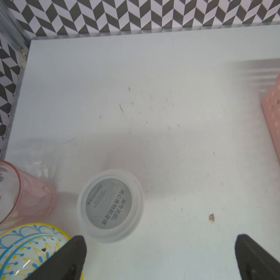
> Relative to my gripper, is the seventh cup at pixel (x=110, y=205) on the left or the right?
left
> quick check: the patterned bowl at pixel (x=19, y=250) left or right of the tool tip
left
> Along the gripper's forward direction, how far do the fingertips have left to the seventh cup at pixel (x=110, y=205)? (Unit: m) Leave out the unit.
0.065
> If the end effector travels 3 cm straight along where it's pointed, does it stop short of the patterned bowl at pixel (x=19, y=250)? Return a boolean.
true
